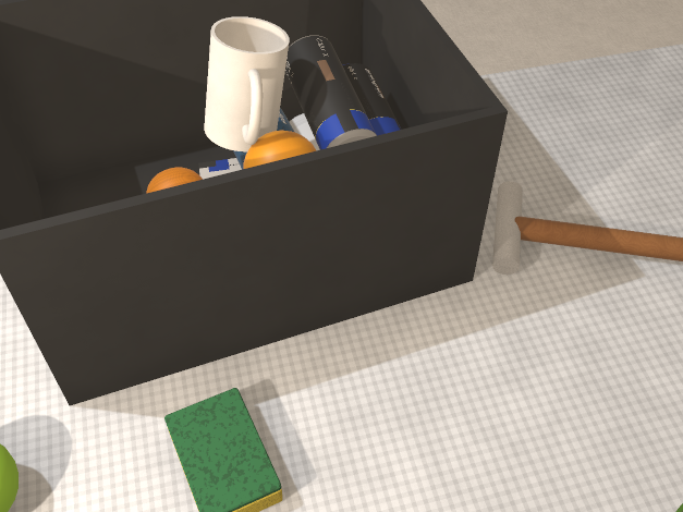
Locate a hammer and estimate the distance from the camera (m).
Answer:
(636, 243), 0.804 m

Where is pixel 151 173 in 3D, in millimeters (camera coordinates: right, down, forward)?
(-212, -92, 895)

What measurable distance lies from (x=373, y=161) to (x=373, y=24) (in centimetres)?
28.6

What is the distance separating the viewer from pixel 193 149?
3.019 feet

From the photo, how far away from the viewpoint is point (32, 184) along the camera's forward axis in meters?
0.826

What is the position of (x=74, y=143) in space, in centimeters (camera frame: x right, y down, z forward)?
(-28.8, -12.2, 86.2)

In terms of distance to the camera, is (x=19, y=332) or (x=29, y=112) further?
(x=29, y=112)

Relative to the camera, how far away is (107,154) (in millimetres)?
888

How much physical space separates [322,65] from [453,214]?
188 millimetres

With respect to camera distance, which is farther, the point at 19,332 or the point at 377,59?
the point at 377,59

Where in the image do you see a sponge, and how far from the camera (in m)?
[223,459], 0.645 m

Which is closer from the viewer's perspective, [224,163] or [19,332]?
[19,332]

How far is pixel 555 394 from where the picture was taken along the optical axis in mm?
716

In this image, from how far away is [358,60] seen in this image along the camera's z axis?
91.8 centimetres

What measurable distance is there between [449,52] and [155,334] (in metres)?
0.351

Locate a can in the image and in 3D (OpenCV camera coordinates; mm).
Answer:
(326,93), at (-14, -150, 729)

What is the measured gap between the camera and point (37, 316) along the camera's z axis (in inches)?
24.07

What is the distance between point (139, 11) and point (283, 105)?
8.16 inches

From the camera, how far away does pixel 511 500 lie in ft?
2.140

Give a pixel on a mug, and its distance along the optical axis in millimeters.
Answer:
[244, 81], 685 millimeters

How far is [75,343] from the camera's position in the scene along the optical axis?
2.134ft
